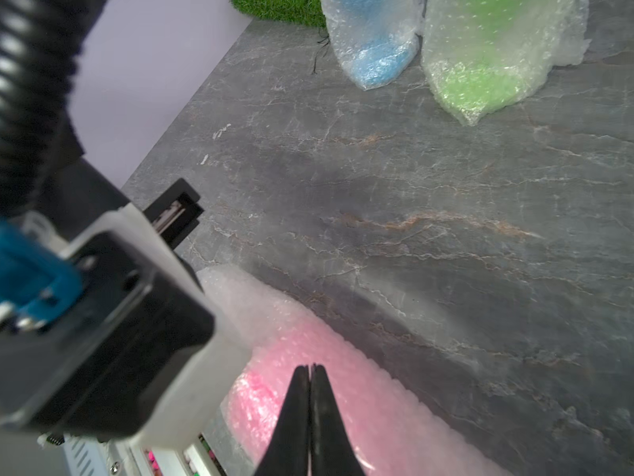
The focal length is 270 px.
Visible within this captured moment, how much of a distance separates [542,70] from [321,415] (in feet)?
1.063

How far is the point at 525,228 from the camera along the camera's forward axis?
22.7cm

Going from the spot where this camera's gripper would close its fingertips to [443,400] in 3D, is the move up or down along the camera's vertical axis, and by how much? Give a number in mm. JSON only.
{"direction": "down", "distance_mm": 62}

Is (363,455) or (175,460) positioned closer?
(363,455)

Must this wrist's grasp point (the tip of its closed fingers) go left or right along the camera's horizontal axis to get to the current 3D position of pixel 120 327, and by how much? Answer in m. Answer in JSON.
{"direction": "left", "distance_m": 0.033}

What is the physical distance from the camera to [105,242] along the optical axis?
61 millimetres

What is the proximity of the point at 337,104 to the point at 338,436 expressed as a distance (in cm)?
36.8

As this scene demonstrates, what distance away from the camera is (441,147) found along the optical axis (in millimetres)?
284

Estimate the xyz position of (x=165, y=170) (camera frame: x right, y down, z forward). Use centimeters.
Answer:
(-26.8, -11.2, 45.6)

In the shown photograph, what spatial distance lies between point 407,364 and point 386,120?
24.9 cm

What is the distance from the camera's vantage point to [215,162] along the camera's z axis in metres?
0.410

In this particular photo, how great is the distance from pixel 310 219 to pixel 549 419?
0.783 feet

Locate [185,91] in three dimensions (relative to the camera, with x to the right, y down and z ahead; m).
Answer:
(-0.282, -0.292, 0.551)

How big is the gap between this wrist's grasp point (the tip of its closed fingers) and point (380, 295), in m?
0.162

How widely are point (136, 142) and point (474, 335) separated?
61.9cm

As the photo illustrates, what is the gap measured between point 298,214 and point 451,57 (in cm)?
20.9

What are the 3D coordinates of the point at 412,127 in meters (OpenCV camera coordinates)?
(0.108, -0.117, 0.306)

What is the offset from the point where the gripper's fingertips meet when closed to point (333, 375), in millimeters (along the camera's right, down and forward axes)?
(13, 29, 70)

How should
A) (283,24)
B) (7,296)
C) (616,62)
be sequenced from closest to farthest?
1. (7,296)
2. (616,62)
3. (283,24)

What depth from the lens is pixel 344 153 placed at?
1.068 feet

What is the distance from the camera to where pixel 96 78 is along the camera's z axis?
437mm

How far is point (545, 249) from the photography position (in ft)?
0.711

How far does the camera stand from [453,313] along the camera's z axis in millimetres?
222

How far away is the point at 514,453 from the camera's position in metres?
0.180

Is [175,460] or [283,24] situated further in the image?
[283,24]

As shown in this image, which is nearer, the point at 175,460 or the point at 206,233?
the point at 175,460

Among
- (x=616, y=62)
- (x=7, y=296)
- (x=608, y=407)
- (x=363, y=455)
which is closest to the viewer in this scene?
(x=7, y=296)
